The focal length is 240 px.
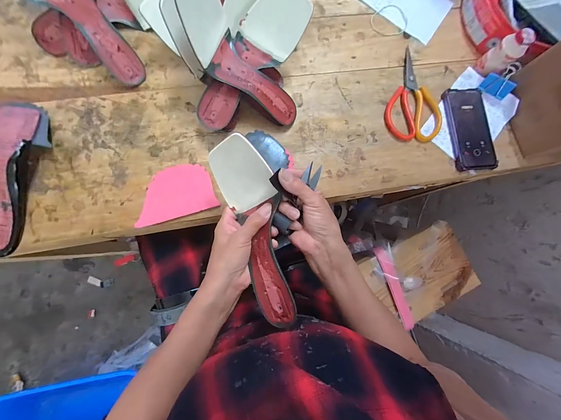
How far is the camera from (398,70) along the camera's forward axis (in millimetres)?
470

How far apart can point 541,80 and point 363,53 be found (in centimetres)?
32.4

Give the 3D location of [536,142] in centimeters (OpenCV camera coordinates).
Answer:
(49.3, -13.0, 45.6)

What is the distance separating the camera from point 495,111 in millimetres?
486

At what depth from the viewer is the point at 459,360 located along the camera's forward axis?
2.711 ft

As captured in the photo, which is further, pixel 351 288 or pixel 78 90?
pixel 78 90

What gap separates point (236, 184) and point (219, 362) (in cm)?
20.3

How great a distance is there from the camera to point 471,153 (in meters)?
0.453

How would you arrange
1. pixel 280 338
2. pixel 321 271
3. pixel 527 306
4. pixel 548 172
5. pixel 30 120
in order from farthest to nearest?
pixel 527 306 → pixel 548 172 → pixel 30 120 → pixel 321 271 → pixel 280 338

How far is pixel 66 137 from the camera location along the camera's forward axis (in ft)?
1.285

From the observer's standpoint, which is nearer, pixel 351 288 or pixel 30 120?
pixel 351 288

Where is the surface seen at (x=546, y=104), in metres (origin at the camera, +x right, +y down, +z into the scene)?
(0.487, -0.194, 0.434)

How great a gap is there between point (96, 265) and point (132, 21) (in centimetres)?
94.7

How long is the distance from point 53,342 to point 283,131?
4.000ft

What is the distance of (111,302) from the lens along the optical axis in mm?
981

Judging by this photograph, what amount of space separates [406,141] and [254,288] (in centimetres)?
38.6

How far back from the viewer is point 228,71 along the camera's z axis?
36.6 centimetres

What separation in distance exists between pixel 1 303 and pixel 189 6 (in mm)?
1324

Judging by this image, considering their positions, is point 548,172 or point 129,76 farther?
point 548,172

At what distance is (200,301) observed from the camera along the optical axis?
28.0 cm

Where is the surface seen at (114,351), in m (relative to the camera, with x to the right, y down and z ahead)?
(-0.651, 0.554, 0.927)

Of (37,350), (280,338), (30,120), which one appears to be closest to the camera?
(280,338)

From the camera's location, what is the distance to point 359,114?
452 mm
